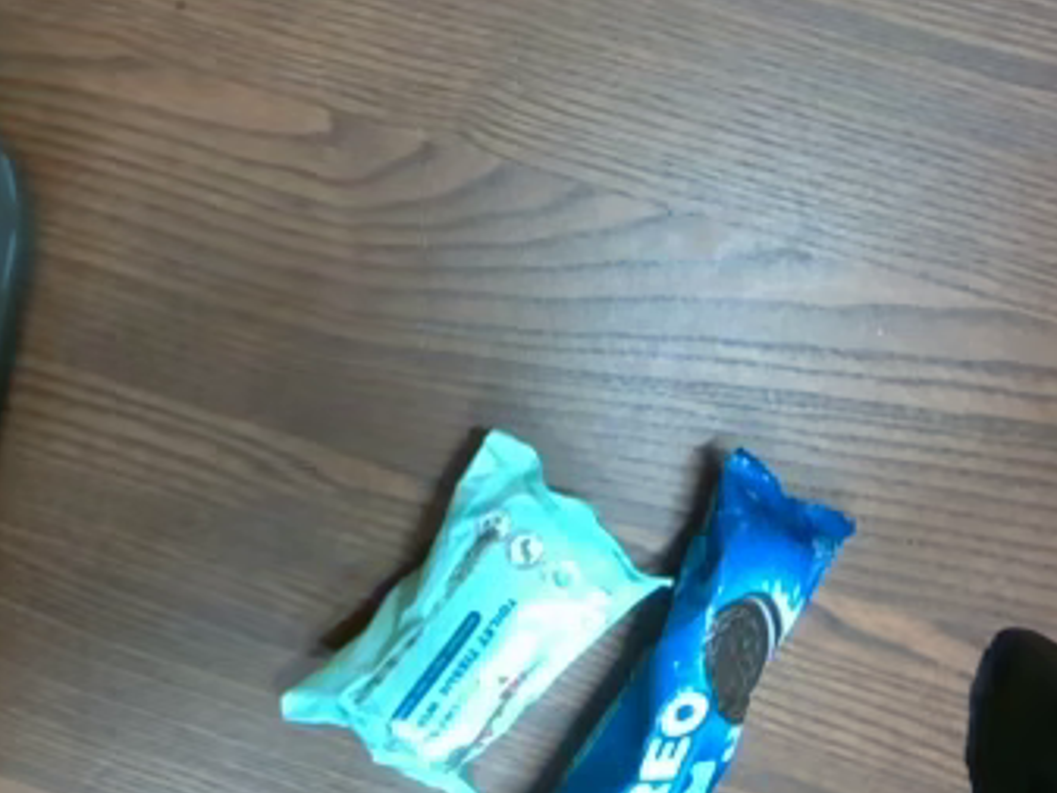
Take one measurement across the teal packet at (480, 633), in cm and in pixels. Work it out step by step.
Physical span ≈ 11.6 cm
Edges: (380, 763), (581, 503)
Apparent span = √((581 − 380)² + (763 − 503)²) = 329 px
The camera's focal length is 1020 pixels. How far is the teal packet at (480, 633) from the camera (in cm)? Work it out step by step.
Depth = focal length × physical span ÷ apparent span = 1020 × 11.6 ÷ 329 = 36.0 cm
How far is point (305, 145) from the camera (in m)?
0.392
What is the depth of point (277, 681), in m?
0.395
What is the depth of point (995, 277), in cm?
38.2
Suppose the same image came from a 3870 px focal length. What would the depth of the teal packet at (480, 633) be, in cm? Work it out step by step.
Depth = focal length × physical span ÷ apparent span = 3870 × 11.6 ÷ 329 = 136.4 cm
